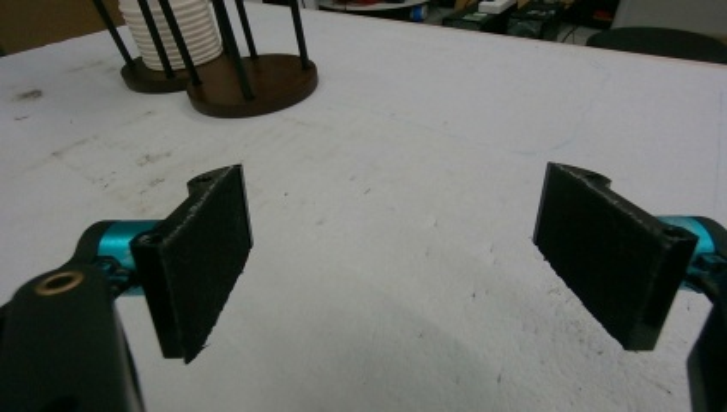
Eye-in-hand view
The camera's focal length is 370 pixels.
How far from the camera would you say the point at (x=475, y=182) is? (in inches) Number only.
7.9
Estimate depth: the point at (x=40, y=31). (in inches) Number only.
29.0
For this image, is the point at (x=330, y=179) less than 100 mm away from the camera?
No.
